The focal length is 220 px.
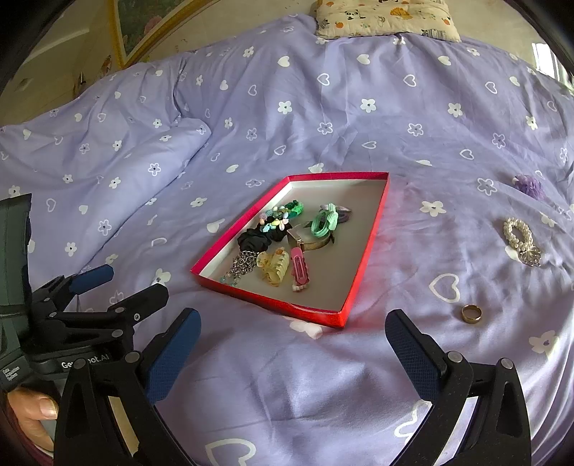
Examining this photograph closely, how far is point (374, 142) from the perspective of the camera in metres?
0.461

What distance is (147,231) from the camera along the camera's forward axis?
441mm

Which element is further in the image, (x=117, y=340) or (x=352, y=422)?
(x=352, y=422)

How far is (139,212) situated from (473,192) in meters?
0.810

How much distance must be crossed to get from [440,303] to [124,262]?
532 millimetres

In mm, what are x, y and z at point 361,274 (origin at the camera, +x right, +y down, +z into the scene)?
(68, 28, 209)

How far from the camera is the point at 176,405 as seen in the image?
12.3cm

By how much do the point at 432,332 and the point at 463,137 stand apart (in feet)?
1.693

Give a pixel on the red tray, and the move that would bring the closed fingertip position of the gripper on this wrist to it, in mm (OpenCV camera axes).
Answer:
(362,258), offset (68, -24, 77)

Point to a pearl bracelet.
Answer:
(520, 242)

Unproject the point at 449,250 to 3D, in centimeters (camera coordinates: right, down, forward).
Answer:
(19.2, 0.5, 21.9)

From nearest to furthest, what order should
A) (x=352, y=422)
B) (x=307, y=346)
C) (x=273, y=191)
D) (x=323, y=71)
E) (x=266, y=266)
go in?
(x=352, y=422) < (x=307, y=346) < (x=266, y=266) < (x=273, y=191) < (x=323, y=71)

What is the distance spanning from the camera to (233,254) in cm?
31.9

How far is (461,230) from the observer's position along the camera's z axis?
23.4cm

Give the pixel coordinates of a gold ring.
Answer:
[471, 313]

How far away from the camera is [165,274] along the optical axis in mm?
294

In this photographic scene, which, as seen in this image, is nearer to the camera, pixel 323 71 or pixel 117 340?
pixel 117 340

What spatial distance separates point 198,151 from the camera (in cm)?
72.7

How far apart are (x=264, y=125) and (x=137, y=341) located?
2.069 feet

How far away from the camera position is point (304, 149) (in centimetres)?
53.5

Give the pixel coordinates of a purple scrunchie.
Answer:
[527,186]
